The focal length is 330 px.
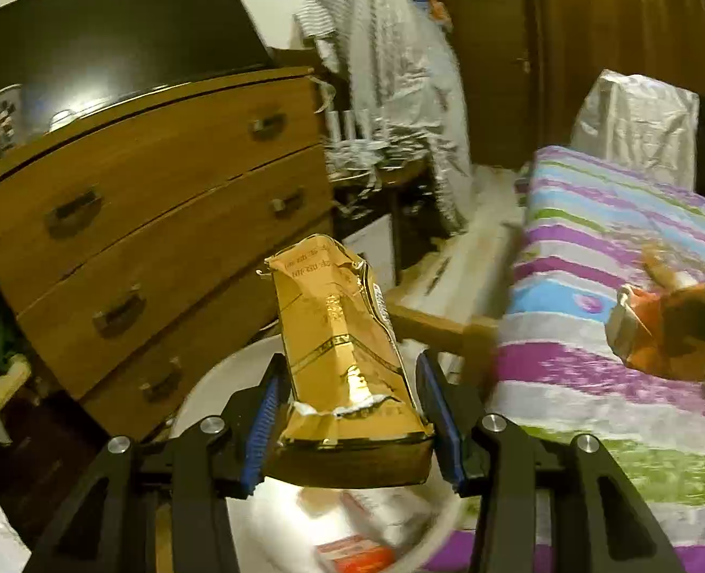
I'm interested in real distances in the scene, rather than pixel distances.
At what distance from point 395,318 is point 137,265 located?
0.422m

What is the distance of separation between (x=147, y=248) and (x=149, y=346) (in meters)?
0.182

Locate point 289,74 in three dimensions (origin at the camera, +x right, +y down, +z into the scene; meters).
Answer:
(-0.147, -0.492, 0.636)

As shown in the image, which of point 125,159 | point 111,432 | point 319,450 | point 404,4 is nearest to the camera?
point 319,450

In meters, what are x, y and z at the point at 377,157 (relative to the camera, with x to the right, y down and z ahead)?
(0.094, -0.491, 1.187)

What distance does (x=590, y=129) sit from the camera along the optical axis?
4.300 ft

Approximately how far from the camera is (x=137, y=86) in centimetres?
50.7

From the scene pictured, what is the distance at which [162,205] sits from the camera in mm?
482

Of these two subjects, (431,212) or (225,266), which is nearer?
(225,266)

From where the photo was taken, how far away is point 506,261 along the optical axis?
1326mm

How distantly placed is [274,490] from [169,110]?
0.593 metres

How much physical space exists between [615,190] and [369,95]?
1006mm

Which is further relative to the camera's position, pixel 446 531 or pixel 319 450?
pixel 446 531

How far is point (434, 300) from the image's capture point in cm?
118.0

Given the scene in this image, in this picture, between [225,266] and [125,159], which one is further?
[225,266]

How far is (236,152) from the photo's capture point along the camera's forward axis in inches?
23.09

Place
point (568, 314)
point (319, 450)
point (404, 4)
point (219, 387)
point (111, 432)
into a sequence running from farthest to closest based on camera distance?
point (404, 4), point (111, 432), point (568, 314), point (219, 387), point (319, 450)

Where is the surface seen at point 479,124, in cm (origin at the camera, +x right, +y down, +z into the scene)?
(100.7, -129.0, 224.6)

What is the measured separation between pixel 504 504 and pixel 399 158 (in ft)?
4.231

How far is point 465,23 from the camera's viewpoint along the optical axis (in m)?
1.827

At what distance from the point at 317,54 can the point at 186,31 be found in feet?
2.277

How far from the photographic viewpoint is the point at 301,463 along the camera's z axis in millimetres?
75

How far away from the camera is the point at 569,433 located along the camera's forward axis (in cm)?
21.2
